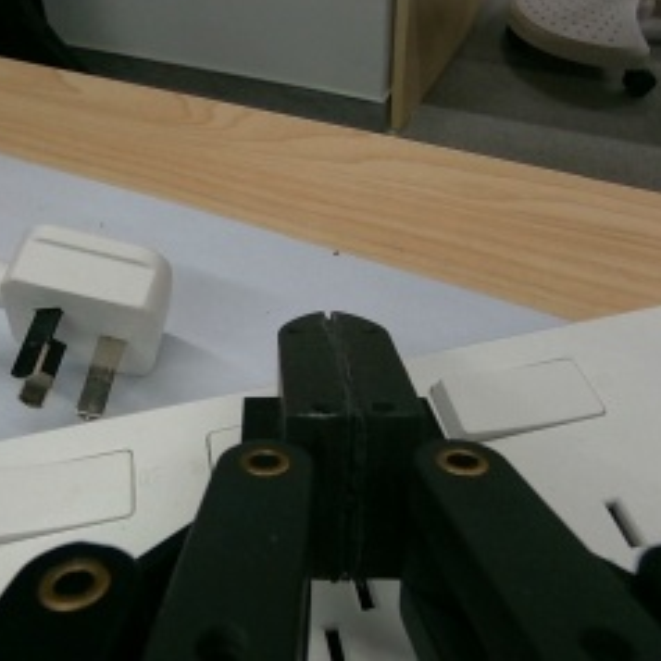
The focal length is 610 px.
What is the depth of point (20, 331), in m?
0.14
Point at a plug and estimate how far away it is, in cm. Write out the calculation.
Location: (87, 281)
Opposite edges: (4, 307), (159, 342)
Size in the image = sqrt((159 - 4)^2 + (342 - 307)^2) = 159 px
Actual size ≈ 3.5 cm
Distance from the camera = focal length * actual size / size in the image = 610 * 3.5 / 159 = 13.4 cm
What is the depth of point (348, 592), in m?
0.08
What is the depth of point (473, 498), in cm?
6.3
